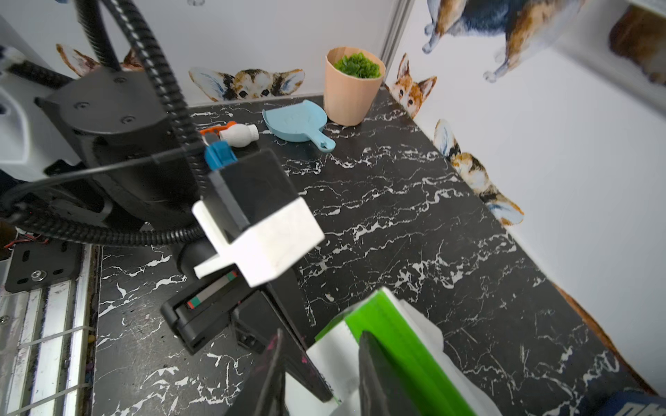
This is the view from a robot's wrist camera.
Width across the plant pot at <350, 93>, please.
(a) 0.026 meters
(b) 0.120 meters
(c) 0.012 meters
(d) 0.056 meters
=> (b) 0.120 meters
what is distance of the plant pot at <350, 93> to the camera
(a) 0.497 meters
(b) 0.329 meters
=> (a) 0.497 meters
